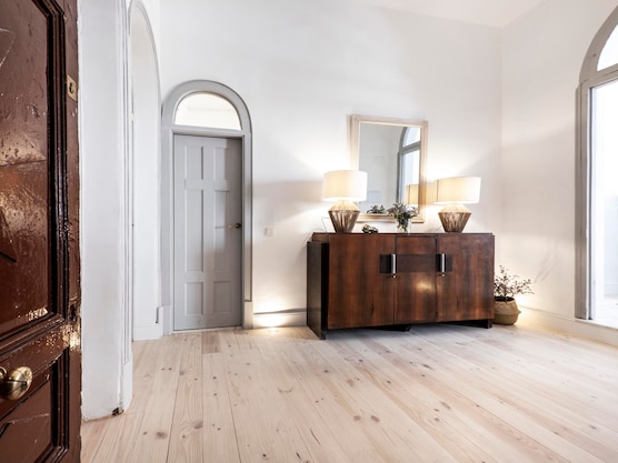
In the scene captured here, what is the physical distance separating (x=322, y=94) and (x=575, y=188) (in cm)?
267

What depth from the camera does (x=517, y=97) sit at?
12.8 feet

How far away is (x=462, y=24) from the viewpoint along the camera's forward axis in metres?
3.91

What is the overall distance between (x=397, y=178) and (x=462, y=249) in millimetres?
1013

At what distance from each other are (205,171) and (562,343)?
12.0 feet

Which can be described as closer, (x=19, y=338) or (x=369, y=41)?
(x=19, y=338)

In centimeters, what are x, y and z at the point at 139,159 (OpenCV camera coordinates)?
(-152, -64, 285)

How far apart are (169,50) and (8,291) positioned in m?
3.09

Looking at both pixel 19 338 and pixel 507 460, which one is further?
pixel 507 460

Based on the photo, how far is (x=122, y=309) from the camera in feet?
5.66

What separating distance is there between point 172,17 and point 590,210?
4359 millimetres

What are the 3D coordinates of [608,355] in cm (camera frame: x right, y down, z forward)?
(239, 100, 272)

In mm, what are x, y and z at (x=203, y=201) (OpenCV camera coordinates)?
(-1048, -298, 3204)

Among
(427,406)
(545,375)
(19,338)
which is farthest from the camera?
(545,375)

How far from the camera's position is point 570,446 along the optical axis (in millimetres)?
1558

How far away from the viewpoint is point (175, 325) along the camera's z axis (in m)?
3.11

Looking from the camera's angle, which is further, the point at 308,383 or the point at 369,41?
the point at 369,41

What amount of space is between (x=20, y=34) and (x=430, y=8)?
415cm

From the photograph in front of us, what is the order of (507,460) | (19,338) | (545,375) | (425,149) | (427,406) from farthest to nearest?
(425,149), (545,375), (427,406), (507,460), (19,338)

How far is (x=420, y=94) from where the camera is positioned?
3800 mm

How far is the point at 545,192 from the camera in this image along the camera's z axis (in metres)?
3.60

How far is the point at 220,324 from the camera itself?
326 cm

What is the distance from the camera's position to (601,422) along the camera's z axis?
1.76 metres
